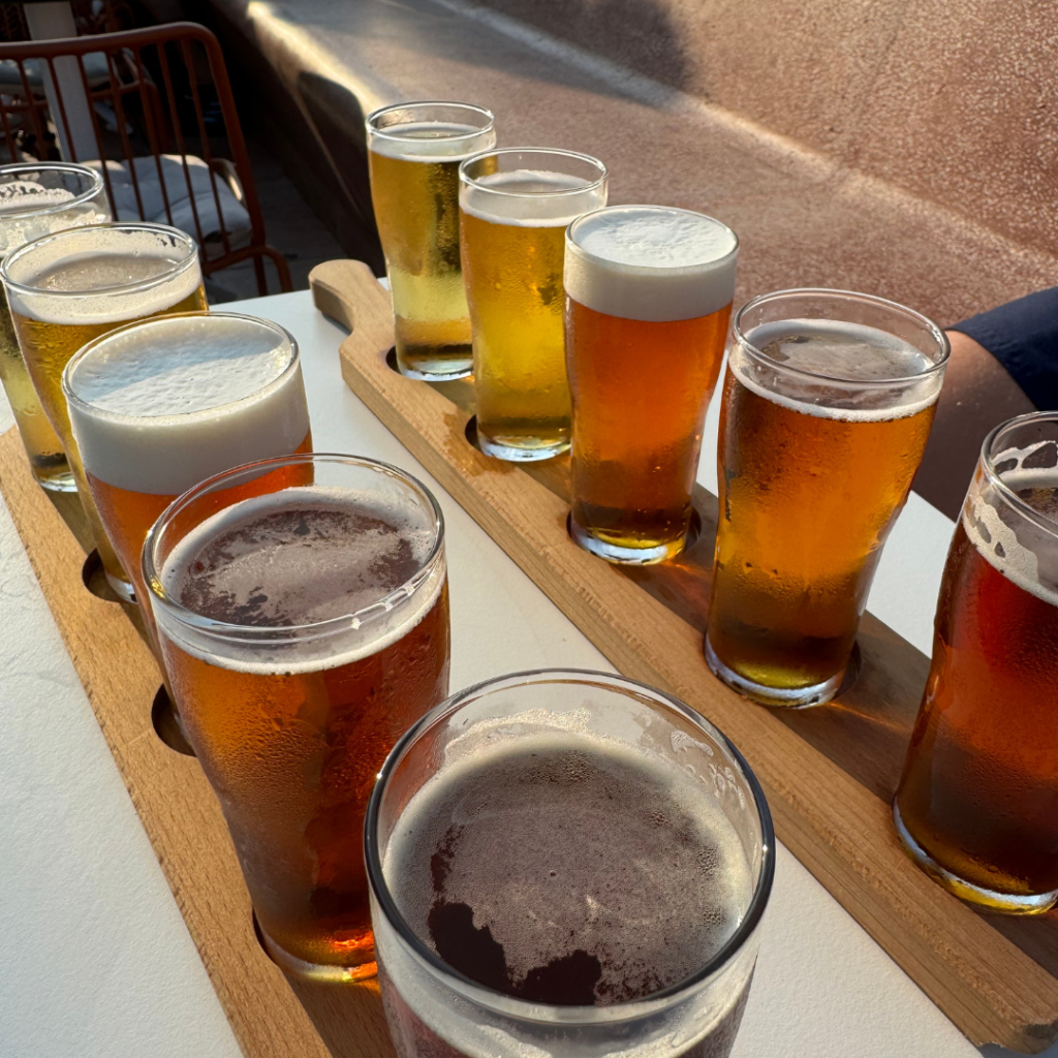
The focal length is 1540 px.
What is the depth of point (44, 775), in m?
0.404
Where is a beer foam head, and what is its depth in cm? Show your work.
Location: (566, 865)
Opposite edges: (392, 833), (750, 899)
Size in the image = sqrt((750 - 392)^2 + (899 - 833)^2) = 364 px
True size: about 6.5 cm
Distance from the camera = focal length * true size / size in the image = 1540 * 6.5 / 364 = 27.5 cm
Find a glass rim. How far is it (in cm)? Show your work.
Location: (567, 1010)
Opposite edges: (367, 810), (770, 893)
Size in the image = sqrt((770 - 367)^2 + (893 - 810)^2) = 411 px
True size: about 6.5 cm
Distance from the camera = focal length * true size / size in the image = 1540 * 6.5 / 411 = 24.4 cm
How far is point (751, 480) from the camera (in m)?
0.401
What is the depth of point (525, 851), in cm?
27.6
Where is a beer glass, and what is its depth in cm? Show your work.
Location: (304, 675)
Opposite edges: (300, 455), (308, 975)
Size in the image = sqrt((308 - 300)^2 + (975 - 455)^2) = 520 px
True size: about 10.7 cm
Distance from the camera = focal length * true size / size in the image = 1540 * 10.7 / 520 = 31.7 cm
